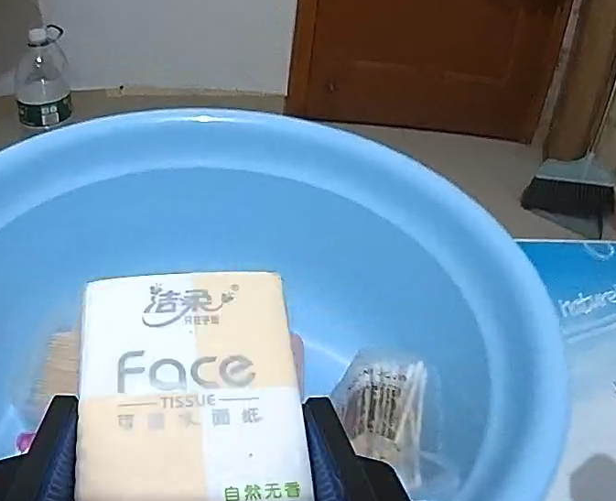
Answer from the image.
Find the depth of pixel x=85, y=83. In centimetres, please.
151.4
Find the depth of pixel x=505, y=261. In centimetres, please.
22.3
Find the depth of the blue basin at x=514, y=288. In centimetres, please.
21.2
Find the depth of the tissue pack at x=194, y=416. In centimetres, please.
10.8
